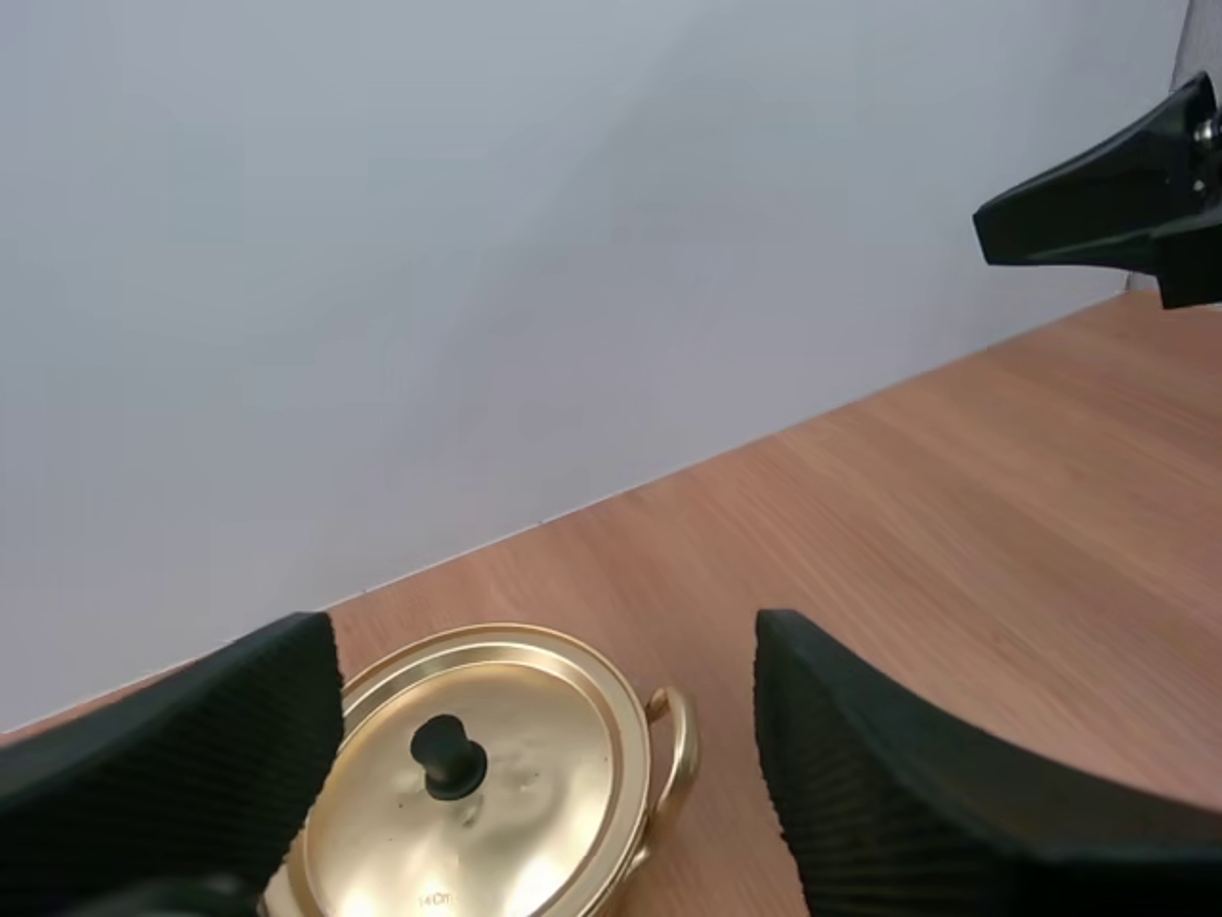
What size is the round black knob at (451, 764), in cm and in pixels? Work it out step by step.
True size ≈ 3.4 cm
Edge pixels: (420, 726), (473, 792)
Size in the image = √((473 − 420)² + (792 − 726)²) = 85 px
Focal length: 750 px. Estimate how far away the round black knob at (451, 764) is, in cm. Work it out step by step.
Depth = focal length × true size / size in the image = 750 × 3.4 / 85 = 30.0 cm
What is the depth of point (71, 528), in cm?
43.3
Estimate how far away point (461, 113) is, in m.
0.408
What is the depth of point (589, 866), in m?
0.276
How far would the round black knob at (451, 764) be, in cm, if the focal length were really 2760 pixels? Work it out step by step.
Depth = focal length × true size / size in the image = 2760 × 3.4 / 85 = 110.4 cm
